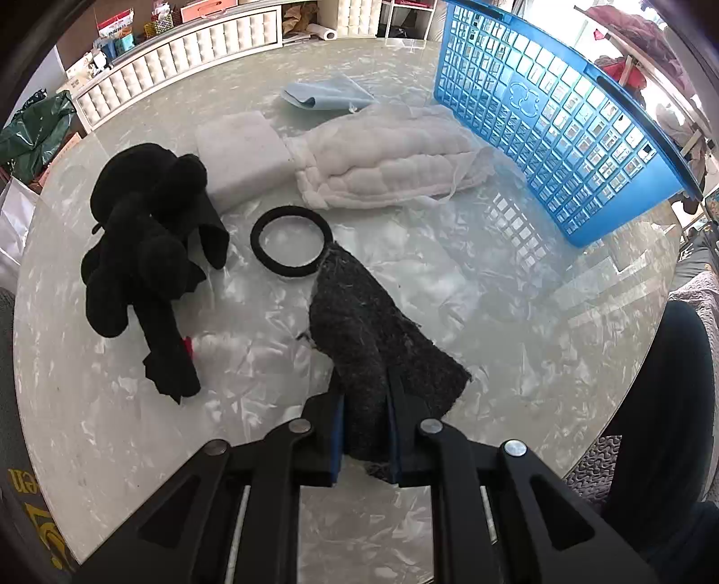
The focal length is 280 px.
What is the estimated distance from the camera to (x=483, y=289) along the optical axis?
0.724 ft

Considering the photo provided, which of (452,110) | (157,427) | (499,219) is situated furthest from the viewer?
(452,110)

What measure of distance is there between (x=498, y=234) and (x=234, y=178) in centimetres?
25.0

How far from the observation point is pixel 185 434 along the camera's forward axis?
0.156m

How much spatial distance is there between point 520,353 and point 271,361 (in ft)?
0.658

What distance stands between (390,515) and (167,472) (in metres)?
0.175

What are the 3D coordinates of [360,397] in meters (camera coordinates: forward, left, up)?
(0.089, 0.001, -0.032)

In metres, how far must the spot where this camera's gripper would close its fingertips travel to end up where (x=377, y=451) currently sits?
0.045

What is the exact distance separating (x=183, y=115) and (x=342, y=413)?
429 millimetres

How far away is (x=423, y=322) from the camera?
20.5 centimetres

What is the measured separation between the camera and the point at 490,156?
0.264 m

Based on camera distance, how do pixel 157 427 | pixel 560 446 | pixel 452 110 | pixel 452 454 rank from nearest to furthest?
pixel 452 454 < pixel 157 427 < pixel 560 446 < pixel 452 110

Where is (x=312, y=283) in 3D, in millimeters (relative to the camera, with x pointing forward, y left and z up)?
(204, 39, 14)

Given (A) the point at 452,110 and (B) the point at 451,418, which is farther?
(A) the point at 452,110

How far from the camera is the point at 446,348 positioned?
200mm

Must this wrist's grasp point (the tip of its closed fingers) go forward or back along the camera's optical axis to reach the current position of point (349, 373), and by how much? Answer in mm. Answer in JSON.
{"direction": "back", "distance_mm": 40}

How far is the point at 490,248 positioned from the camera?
236mm

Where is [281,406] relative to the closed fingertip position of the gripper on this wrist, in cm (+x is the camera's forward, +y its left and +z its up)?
(4.3, 5.7, -3.7)

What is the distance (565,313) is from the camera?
226mm

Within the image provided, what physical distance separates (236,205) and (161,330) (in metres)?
0.127

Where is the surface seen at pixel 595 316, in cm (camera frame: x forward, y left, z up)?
(23.0, -26.3, -1.7)

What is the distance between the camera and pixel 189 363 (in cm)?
15.5

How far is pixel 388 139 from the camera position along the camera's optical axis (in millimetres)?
222

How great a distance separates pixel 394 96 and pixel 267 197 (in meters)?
0.250

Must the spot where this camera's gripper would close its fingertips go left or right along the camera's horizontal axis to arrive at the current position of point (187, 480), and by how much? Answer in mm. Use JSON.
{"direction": "left", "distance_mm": 44}

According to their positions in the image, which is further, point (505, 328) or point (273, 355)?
point (505, 328)

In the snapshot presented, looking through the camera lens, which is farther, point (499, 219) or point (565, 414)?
point (499, 219)
